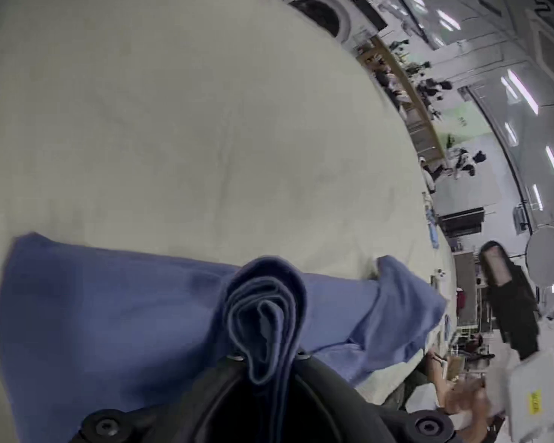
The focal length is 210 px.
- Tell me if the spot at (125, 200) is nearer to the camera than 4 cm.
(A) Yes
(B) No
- B
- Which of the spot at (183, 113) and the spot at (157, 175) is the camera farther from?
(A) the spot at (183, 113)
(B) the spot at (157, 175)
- A
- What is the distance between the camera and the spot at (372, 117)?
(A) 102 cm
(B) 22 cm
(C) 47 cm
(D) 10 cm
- C
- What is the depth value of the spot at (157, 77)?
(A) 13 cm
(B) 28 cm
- A
